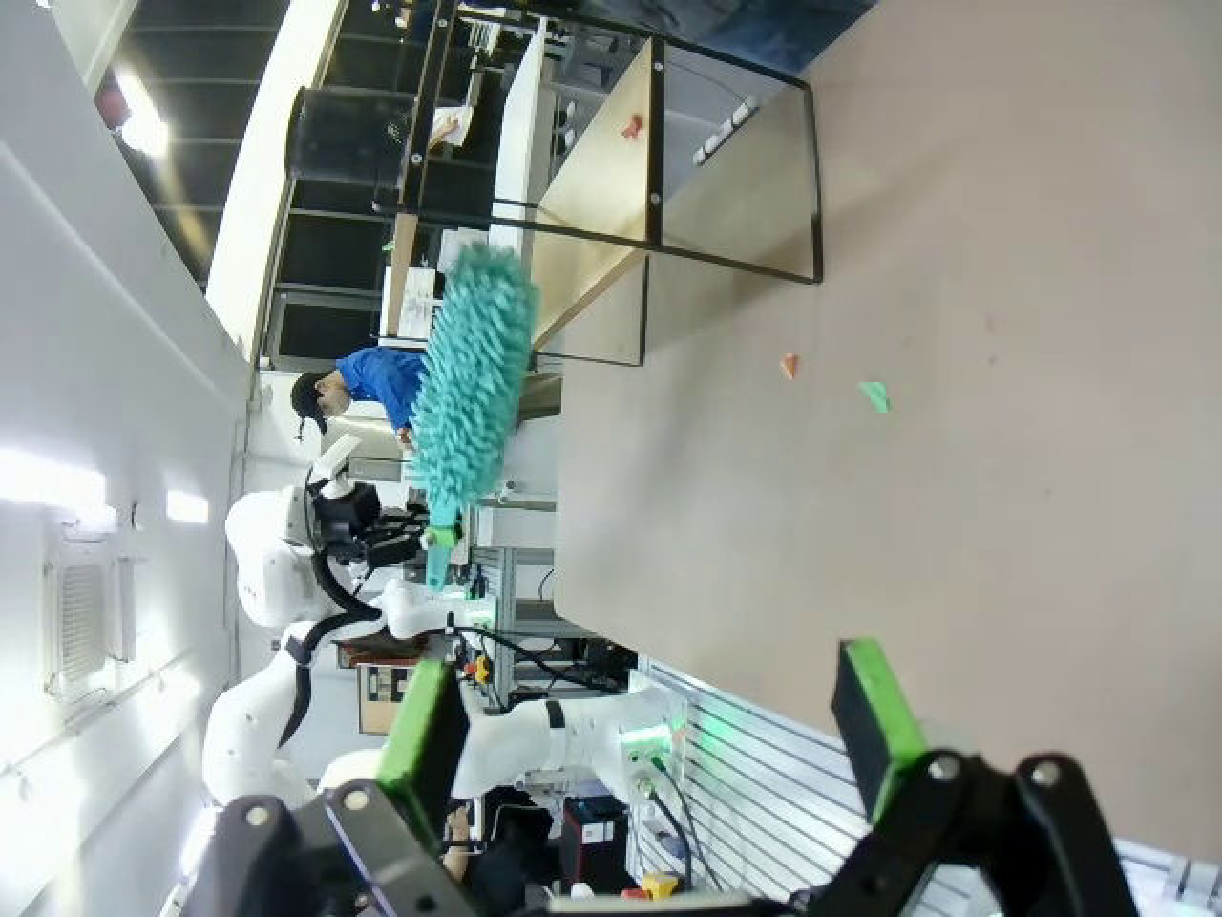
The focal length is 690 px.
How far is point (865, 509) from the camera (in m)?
0.48
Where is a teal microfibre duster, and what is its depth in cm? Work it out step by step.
Location: (478, 358)
Edge pixels: (424, 378), (519, 401)
Size in the image = sqrt((519 - 424)**2 + (401 - 378)**2) = 98 px
Real size ~ 9.9 cm
Depth = focal length * real size / size in the image = 690 * 9.9 / 98 = 69.7 cm
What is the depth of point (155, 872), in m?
2.84
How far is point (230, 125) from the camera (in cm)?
474.6
